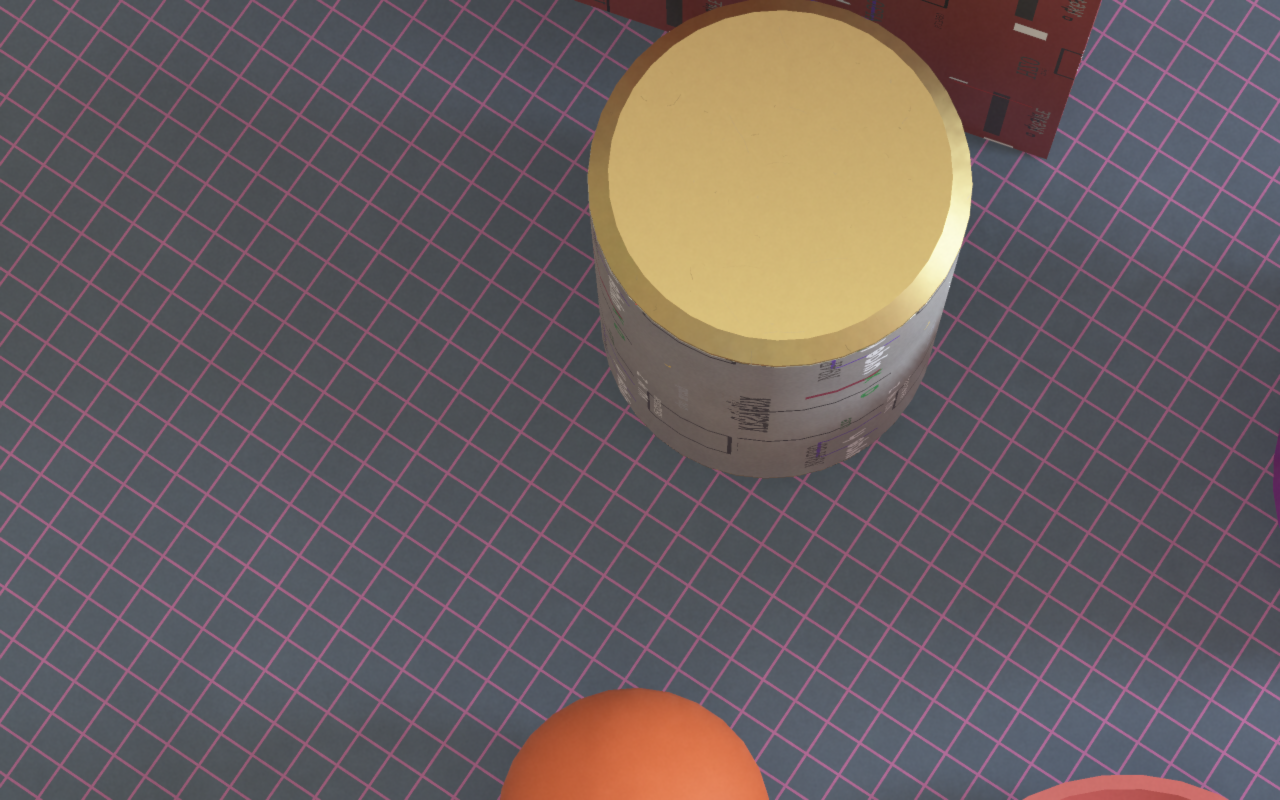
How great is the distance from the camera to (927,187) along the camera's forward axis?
64.3 centimetres

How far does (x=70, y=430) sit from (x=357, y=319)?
6.8 cm

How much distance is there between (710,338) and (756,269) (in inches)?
0.62

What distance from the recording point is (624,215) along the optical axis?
64.3cm

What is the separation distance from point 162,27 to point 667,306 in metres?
0.19

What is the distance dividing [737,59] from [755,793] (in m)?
0.15

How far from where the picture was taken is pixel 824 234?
0.64 meters

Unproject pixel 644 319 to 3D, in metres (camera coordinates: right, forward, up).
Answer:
(0.001, 0.648, 0.015)

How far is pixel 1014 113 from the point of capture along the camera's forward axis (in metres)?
0.74

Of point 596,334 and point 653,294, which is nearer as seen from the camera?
point 653,294

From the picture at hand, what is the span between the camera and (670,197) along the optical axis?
2.111 ft

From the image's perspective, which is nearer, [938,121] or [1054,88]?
[938,121]

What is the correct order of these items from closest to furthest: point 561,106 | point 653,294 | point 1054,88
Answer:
1. point 653,294
2. point 1054,88
3. point 561,106

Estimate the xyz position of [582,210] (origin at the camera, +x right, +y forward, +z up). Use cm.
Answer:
(-1.3, 75.8, 4.3)

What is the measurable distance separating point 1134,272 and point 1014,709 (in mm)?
102

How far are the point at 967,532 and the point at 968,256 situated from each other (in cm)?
6.3

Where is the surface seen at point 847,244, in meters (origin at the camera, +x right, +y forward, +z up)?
(0.039, 0.641, 0.030)

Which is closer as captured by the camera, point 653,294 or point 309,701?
point 653,294

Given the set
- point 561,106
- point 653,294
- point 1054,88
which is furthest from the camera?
point 561,106

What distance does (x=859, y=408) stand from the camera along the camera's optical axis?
2.271 feet

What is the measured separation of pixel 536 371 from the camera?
0.75 meters

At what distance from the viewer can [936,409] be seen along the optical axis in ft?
2.45

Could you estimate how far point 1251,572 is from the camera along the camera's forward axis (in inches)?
29.00
